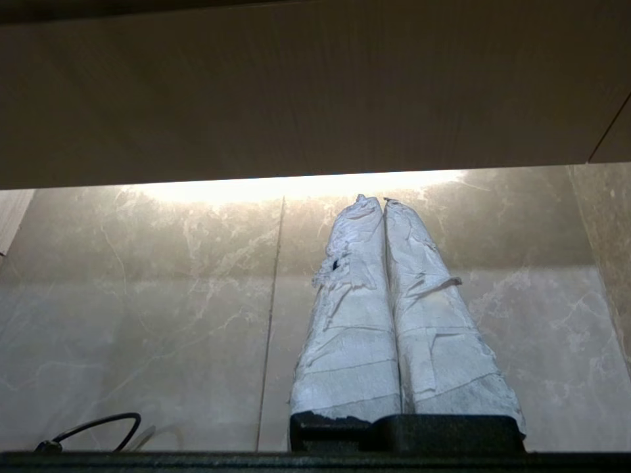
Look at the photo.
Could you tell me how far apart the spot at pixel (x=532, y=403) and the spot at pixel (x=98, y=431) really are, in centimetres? 63.4 centimetres
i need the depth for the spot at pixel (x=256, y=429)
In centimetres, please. 60.0 centimetres
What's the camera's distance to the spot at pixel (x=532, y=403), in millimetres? 571 millimetres
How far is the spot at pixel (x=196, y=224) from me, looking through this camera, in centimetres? 77.8 centimetres
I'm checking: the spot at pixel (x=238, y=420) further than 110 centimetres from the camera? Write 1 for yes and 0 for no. 0
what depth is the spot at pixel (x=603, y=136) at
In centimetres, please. 49.1 centimetres
